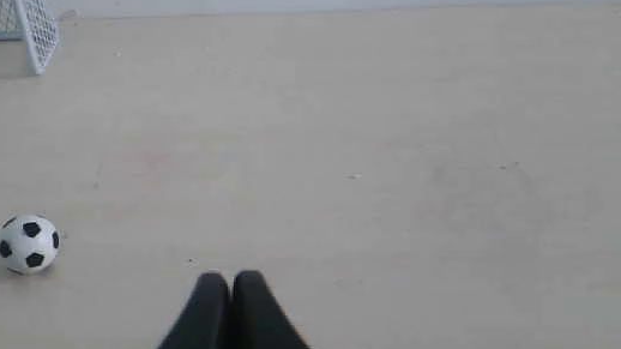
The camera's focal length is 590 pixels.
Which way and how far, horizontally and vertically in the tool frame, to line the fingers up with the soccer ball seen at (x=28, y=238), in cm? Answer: 11.7 cm left, then 9.2 cm down.
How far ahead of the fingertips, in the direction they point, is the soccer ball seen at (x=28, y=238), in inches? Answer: Around 8.1 in.
